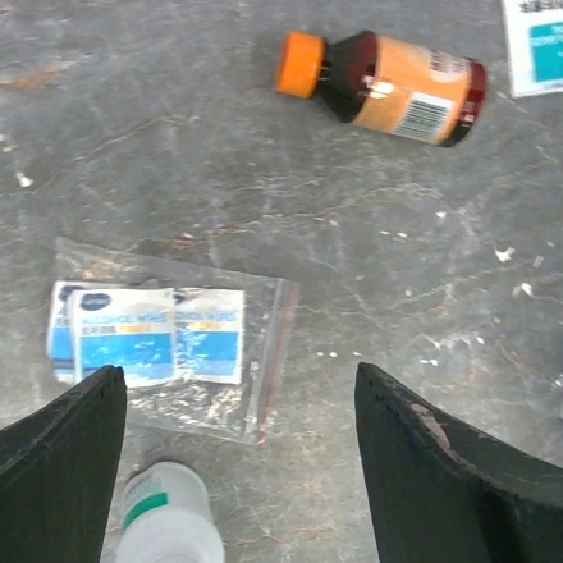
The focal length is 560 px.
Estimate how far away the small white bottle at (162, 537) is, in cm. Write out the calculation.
True span ≈ 4.2 cm
Edges: (119, 537), (220, 537)
Span in the image = 220 - 119 = 101 px
Depth = focal length * true span / span in the image = 560 * 4.2 / 101 = 23.3 cm
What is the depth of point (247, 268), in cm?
29.7
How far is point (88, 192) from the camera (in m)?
0.28
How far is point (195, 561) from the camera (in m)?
0.21
